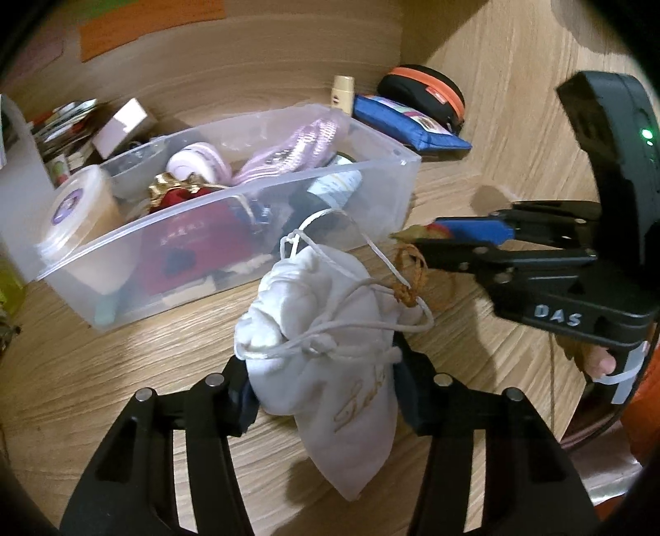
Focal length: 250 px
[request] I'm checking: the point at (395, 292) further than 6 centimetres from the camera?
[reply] yes
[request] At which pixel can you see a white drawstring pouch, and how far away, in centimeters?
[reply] (325, 330), 8.1 centimetres
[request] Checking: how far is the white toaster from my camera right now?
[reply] I don't see a white toaster.
